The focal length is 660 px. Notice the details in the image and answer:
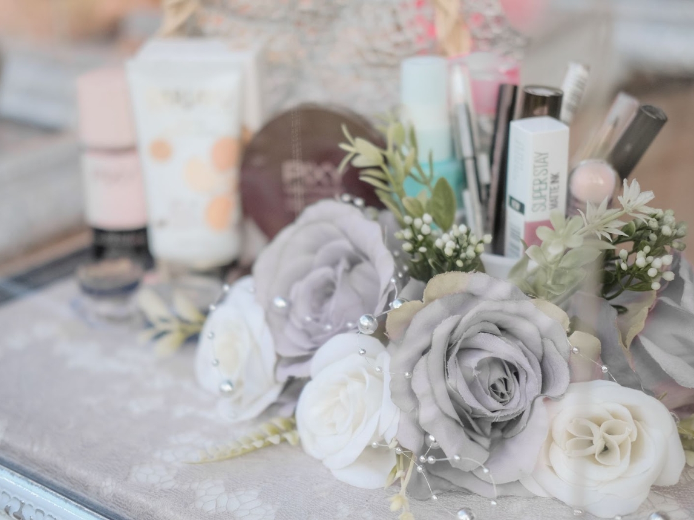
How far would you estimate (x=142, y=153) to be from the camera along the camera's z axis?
510mm

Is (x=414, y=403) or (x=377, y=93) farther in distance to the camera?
(x=377, y=93)

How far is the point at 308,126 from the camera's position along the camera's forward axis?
0.45 m

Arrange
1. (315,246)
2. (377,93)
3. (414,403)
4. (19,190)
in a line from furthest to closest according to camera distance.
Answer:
(19,190) → (377,93) → (315,246) → (414,403)

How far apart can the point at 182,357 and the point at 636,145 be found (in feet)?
1.09

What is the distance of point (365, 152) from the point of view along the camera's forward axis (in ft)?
1.31

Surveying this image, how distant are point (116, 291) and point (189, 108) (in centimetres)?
16

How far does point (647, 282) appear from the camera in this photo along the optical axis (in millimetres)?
337

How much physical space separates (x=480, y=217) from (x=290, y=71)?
0.19 metres

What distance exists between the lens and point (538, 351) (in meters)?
0.31

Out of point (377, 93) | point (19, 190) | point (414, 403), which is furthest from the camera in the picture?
point (19, 190)

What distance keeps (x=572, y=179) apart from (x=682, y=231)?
0.06 m

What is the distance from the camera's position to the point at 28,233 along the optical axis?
2.22ft

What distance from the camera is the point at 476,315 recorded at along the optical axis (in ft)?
1.01

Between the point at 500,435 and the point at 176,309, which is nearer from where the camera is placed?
the point at 500,435

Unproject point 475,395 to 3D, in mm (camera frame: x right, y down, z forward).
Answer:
(60, 63, 310)

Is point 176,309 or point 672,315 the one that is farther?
point 176,309

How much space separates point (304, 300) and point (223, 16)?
0.26 meters

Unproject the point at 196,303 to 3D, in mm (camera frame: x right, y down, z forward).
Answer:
(-116, 34, 513)

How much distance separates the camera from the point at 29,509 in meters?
0.36

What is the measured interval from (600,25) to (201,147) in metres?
0.28

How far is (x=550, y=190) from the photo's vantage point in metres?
0.36

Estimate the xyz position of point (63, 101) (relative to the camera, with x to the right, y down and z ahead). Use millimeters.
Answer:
(-316, -177, 734)
